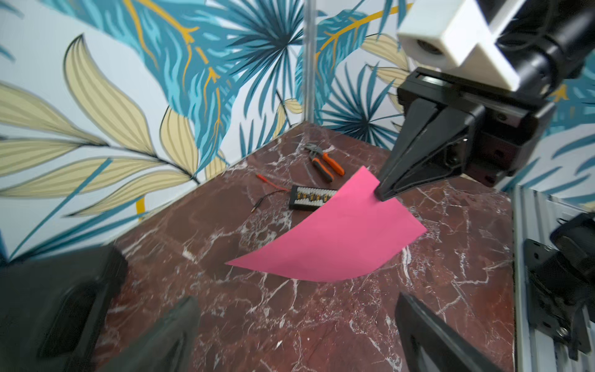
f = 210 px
### does the gripper's pointing line pass within 3.6 cm of the square paper at pixel x=328, y=238
Write 1 for yes and 0 for no.
0

### would 14 cm of forward travel leave the gripper short of the square paper at pixel x=328, y=238
Write 1 for yes and 0 for no.
0

